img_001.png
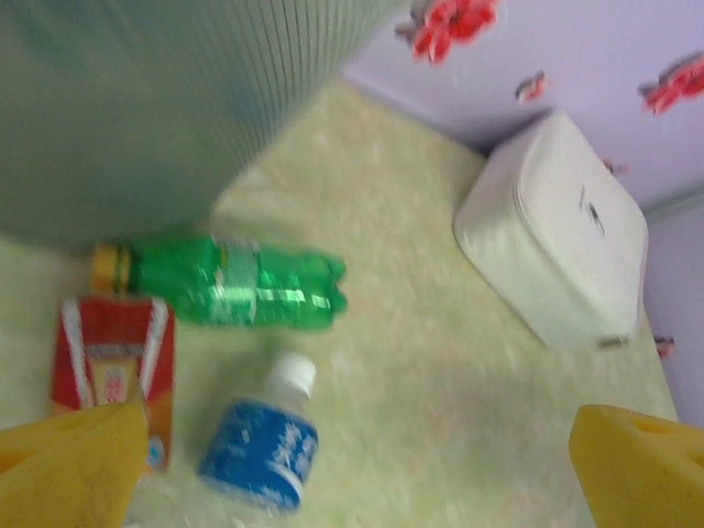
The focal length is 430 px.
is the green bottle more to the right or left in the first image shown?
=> Left
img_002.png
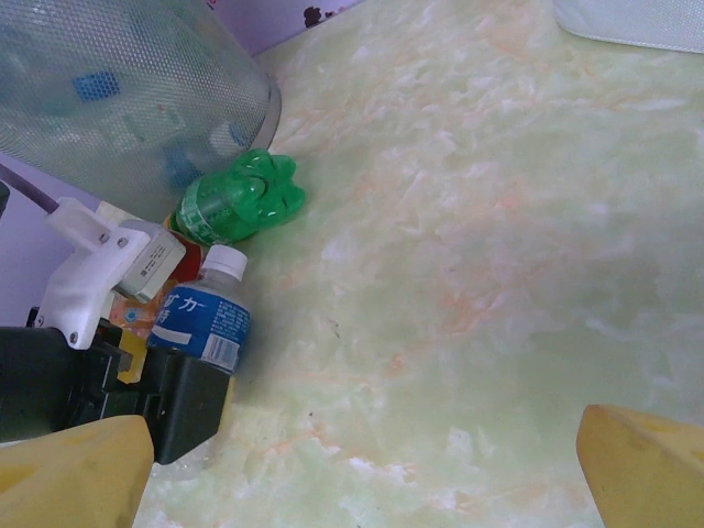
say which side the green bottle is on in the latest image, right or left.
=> Left
